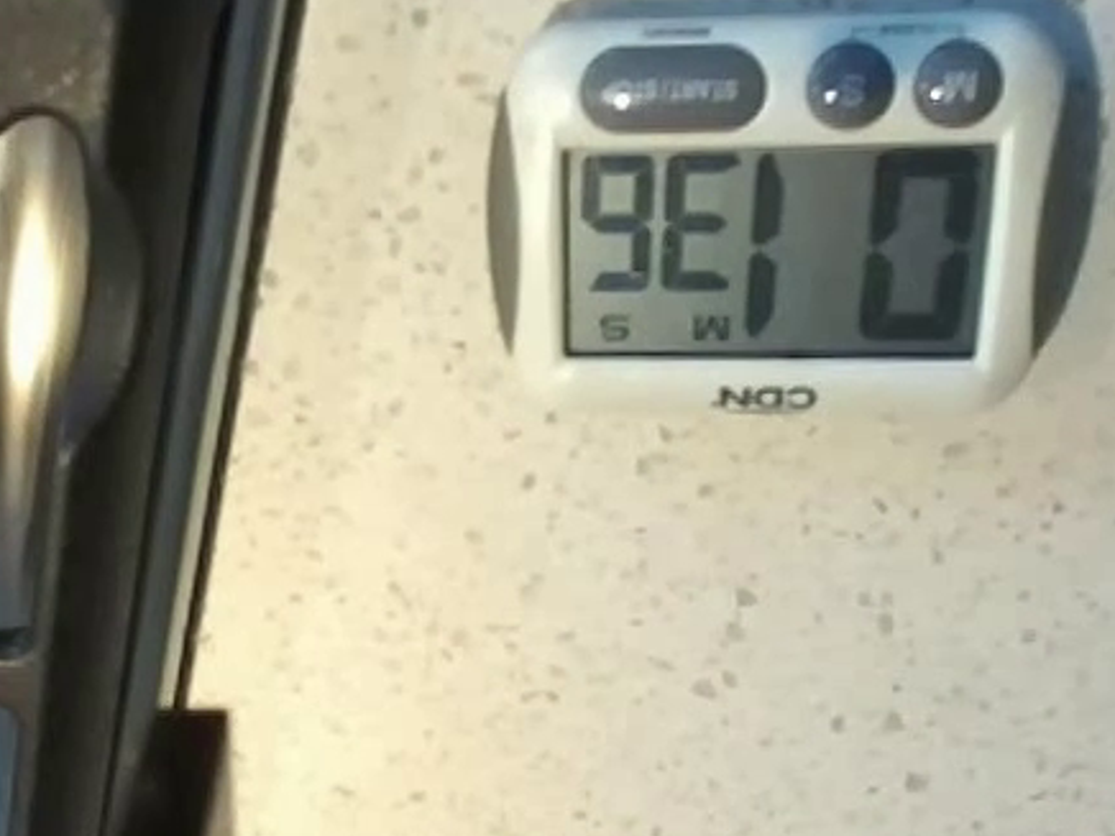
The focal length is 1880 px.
1. Let me know the length of the digit display at (799, 254). [centimetres]
I'd guess 6.0 cm.
2. Compared to 1.8 cm, is the digit display at (799, 254) wider? Reply YES or NO.
YES
3. At what distance from the camera does the digit display at (799, 254) appear? [centimetres]
27.6 cm.
4. Taking depth into account, what's the distance between the digit display at (799, 254) and the wide dark button at (684, 83)? [centimetres]
The distance is about 3.1 cm.
